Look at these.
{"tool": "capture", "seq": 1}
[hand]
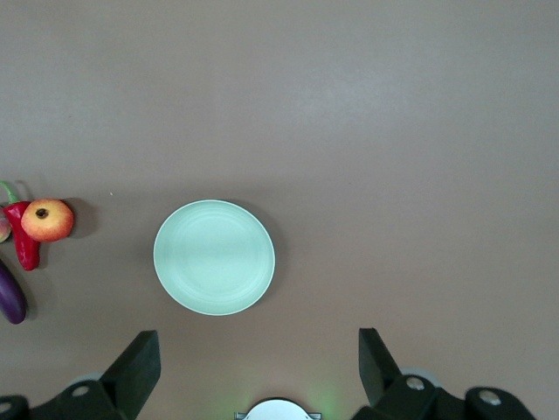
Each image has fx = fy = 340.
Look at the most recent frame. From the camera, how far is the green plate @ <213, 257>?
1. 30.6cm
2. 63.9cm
2.

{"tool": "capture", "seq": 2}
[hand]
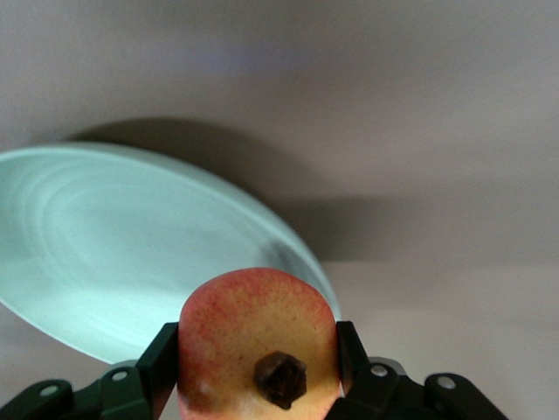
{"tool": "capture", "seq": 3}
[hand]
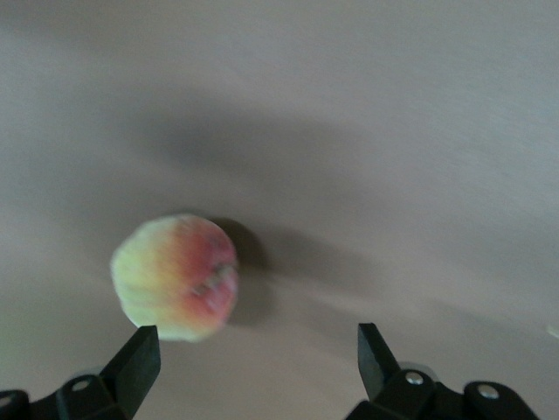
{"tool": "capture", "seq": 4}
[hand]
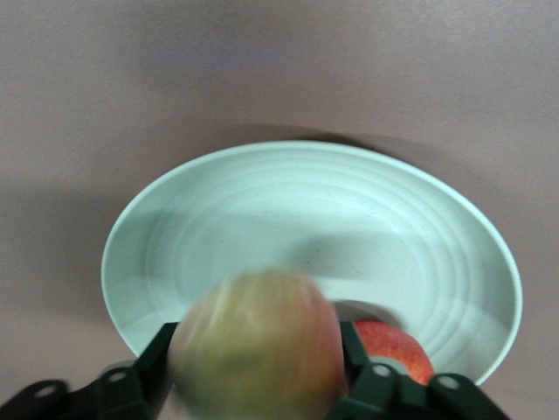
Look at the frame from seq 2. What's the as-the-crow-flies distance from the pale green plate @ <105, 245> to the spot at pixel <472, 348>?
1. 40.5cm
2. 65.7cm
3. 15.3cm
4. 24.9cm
4.

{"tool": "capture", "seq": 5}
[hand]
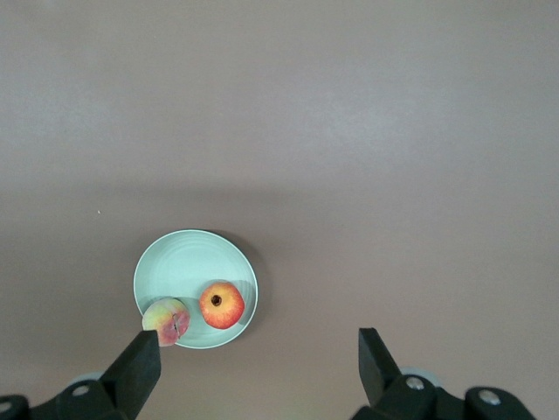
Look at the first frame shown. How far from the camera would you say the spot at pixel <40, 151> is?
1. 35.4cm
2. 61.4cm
2.

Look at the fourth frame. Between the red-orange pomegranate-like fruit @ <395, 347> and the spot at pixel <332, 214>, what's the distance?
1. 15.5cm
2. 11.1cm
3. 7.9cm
3.

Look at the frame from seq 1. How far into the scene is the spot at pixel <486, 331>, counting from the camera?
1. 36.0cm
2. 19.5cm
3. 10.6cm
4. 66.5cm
4.

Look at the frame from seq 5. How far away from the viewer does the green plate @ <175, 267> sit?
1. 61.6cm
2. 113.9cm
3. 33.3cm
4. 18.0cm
1.

